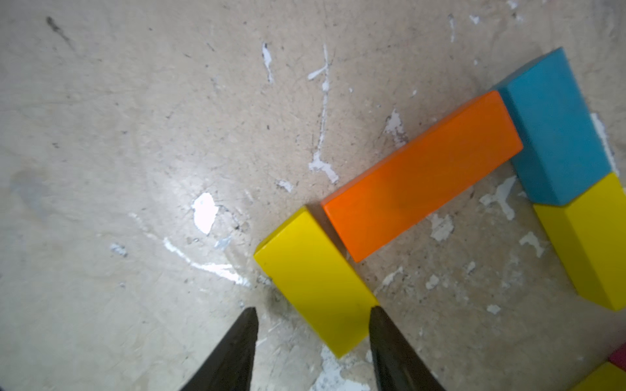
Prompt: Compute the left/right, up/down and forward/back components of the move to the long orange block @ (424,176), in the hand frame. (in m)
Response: 0.048 right; 0.052 up; 0.027 forward

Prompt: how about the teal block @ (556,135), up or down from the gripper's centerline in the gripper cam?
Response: up

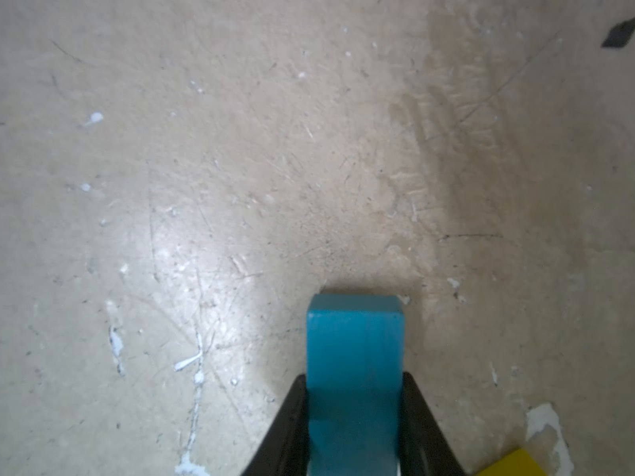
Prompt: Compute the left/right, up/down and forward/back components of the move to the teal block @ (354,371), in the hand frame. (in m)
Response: 0.001 right; 0.017 up; 0.006 back

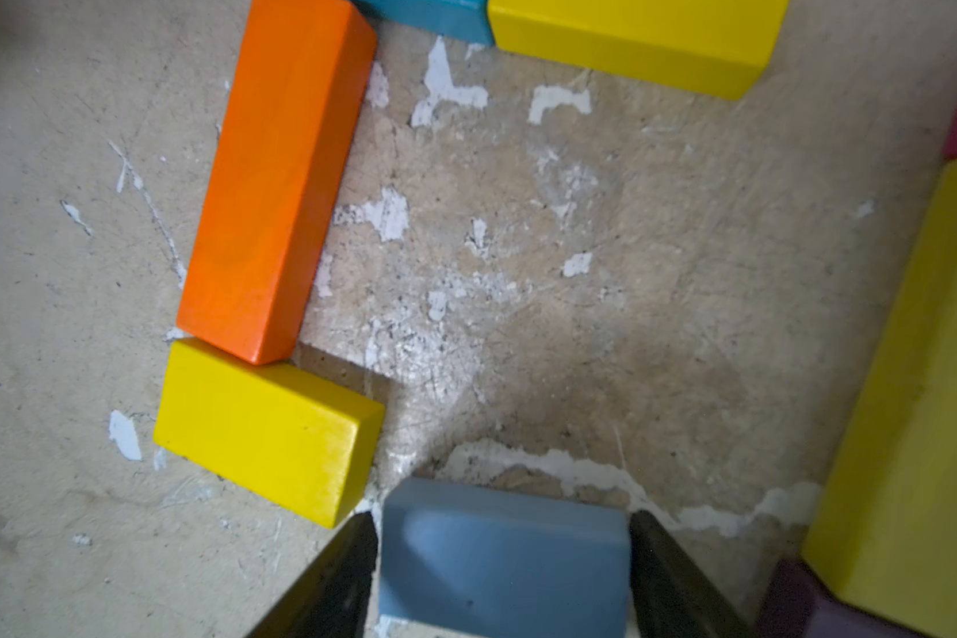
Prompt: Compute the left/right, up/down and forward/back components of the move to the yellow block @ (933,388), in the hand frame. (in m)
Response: 0.085 right; 0.042 up; 0.000 back

